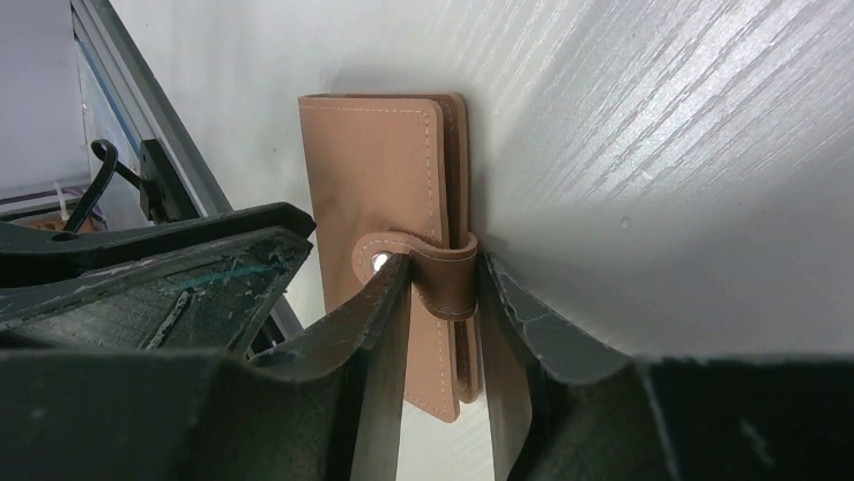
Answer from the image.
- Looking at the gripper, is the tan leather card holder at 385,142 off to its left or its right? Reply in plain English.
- The tan leather card holder at 385,142 lies to the gripper's left.
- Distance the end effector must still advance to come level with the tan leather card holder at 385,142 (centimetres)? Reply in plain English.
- Along the tool axis, the tan leather card holder at 385,142 sits beyond the tool tip by 2.6 cm.
